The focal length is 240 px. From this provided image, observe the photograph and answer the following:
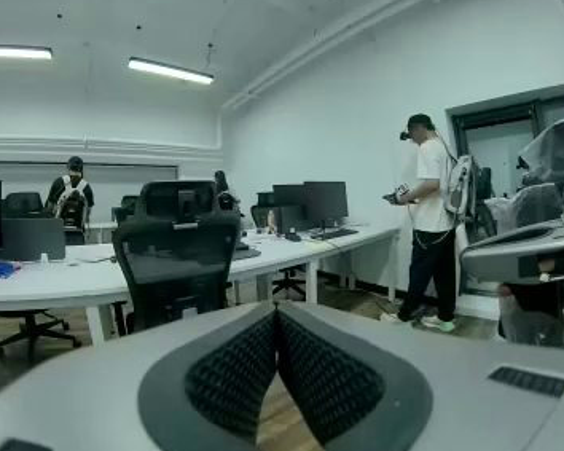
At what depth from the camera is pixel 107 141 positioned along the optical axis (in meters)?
3.234

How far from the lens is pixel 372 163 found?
2.425 m

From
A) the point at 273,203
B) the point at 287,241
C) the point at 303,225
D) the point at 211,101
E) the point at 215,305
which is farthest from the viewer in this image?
the point at 211,101

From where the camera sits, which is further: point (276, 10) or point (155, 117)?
point (155, 117)

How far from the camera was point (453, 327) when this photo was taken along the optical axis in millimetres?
1643

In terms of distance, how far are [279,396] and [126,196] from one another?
337.5cm

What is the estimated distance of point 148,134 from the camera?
370.9 centimetres

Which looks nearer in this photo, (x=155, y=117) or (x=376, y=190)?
(x=376, y=190)

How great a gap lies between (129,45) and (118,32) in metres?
0.286

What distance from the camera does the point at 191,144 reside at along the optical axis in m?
4.224

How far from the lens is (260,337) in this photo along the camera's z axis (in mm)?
100

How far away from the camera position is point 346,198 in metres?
2.443

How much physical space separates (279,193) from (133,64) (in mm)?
2535

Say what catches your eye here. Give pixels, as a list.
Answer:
- long white table [50, 281]
- black mesh office chair [177, 260]

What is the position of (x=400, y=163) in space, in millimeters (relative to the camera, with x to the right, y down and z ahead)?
(1180, -585, 2189)

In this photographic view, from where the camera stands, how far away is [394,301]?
232.0 cm

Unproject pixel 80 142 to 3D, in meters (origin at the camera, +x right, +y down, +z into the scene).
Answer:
(-3.241, -1.213, 2.993)

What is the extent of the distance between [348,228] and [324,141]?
4.024ft
